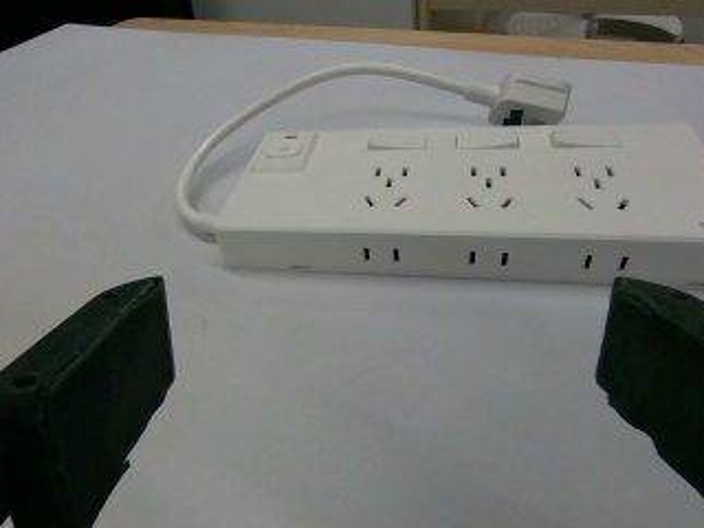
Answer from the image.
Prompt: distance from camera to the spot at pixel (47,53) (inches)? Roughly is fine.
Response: 21 inches.

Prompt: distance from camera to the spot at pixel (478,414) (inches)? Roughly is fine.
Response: 6 inches.

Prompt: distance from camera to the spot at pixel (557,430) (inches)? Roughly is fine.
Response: 6 inches.

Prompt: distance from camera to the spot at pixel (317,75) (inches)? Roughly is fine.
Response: 11 inches.

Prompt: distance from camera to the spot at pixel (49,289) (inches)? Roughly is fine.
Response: 9 inches.

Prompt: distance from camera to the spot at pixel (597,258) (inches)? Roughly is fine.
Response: 7 inches.

